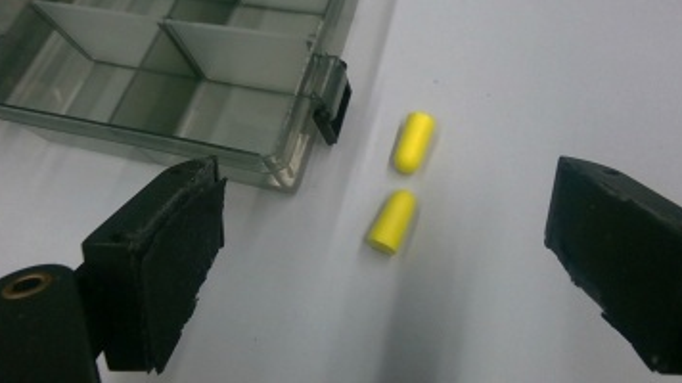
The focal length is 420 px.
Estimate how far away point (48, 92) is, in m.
0.20
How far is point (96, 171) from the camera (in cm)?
18.9
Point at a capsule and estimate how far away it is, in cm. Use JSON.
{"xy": [389, 230], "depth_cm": 15.6}
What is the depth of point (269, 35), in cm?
15.7
